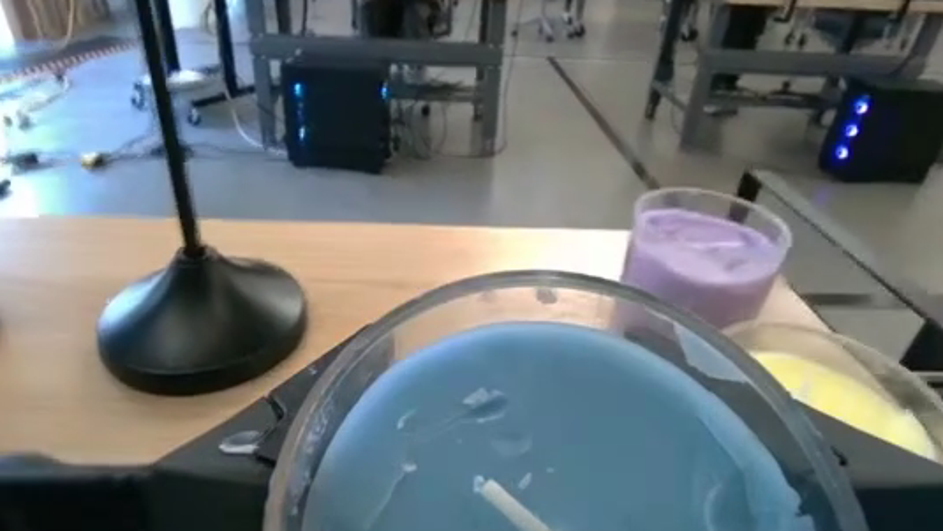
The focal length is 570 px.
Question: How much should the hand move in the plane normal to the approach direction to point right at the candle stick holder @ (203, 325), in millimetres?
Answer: To center the candle stick holder @ (203, 325) on the tool axis, the gripper moves 88 millimetres left and 25 millimetres down.

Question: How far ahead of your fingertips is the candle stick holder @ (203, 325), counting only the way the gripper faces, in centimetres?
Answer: 6.3 centimetres along the approach axis.

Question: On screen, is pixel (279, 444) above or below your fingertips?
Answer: In the image, pixel (279, 444) is below the fingertips.

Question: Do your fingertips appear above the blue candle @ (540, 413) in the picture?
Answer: Yes.

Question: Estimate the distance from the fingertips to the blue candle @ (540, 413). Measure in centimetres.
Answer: Estimated at 4.1 centimetres.

